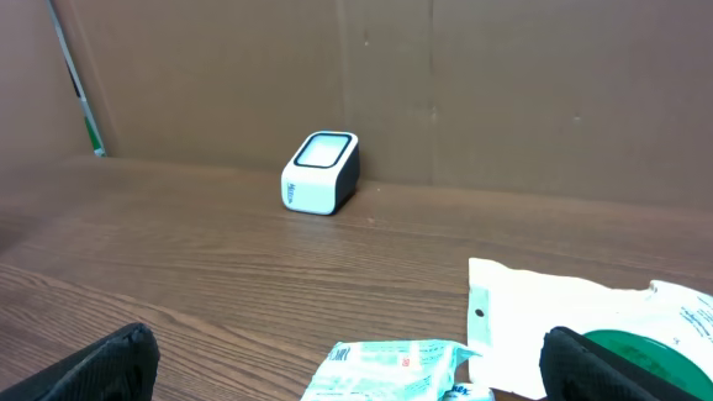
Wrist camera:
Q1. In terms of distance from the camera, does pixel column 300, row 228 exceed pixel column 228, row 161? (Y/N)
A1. N

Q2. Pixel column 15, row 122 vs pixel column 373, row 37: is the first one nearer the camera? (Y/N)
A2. N

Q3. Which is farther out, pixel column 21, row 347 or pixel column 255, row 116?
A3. pixel column 255, row 116

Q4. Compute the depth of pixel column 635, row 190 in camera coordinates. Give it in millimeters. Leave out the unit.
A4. 525

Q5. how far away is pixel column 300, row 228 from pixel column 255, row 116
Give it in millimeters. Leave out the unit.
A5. 297

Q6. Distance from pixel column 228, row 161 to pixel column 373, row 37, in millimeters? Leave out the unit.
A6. 396

